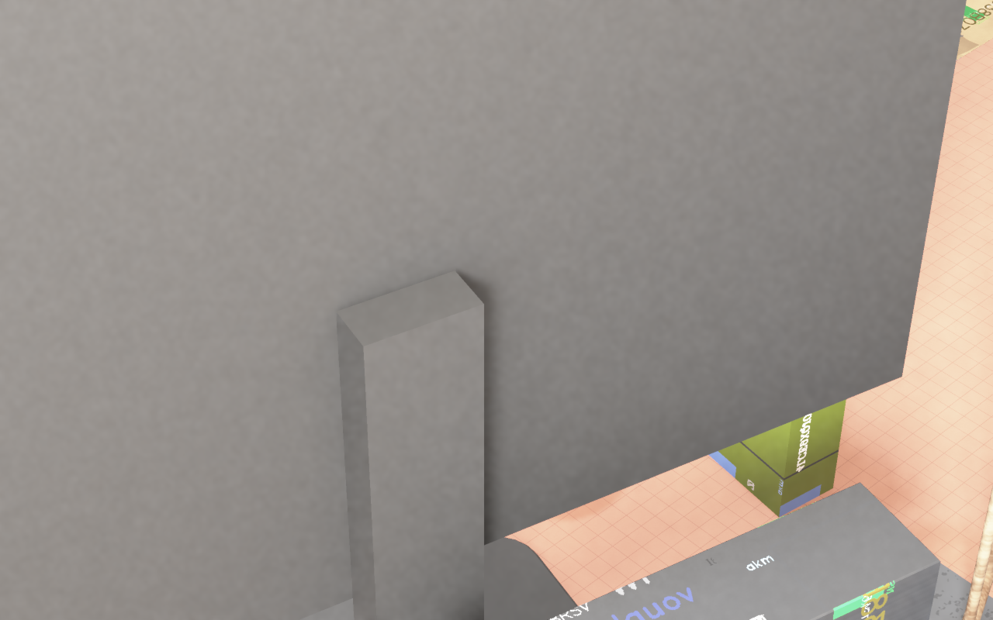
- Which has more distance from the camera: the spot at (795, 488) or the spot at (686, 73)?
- the spot at (795, 488)
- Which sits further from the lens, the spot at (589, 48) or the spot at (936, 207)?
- the spot at (936, 207)
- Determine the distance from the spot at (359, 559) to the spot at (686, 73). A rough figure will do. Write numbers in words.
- twenty-six centimetres
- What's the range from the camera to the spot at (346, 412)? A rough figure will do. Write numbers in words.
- eighty-eight centimetres
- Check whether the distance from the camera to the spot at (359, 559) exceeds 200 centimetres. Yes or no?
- no
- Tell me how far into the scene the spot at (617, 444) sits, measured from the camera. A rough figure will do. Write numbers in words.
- one hundred centimetres
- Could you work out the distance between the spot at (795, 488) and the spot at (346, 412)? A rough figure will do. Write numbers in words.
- thirty-five centimetres
